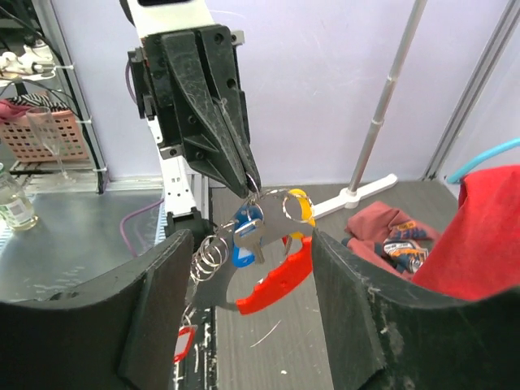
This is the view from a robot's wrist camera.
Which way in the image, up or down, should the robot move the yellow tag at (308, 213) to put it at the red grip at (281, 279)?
down

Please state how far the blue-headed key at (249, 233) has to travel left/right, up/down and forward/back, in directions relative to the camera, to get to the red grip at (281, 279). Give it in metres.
0.024 m to the right, 0.037 m down and 0.022 m forward

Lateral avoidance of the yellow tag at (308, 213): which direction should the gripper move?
left

